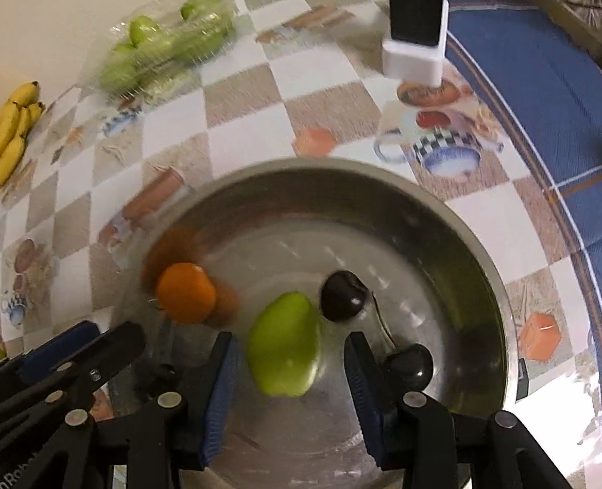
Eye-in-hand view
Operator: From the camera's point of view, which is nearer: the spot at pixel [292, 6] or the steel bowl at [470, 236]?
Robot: the steel bowl at [470, 236]
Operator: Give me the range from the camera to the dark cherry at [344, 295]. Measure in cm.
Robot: 15.9cm
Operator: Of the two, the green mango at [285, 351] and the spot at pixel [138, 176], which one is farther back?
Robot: the spot at pixel [138, 176]
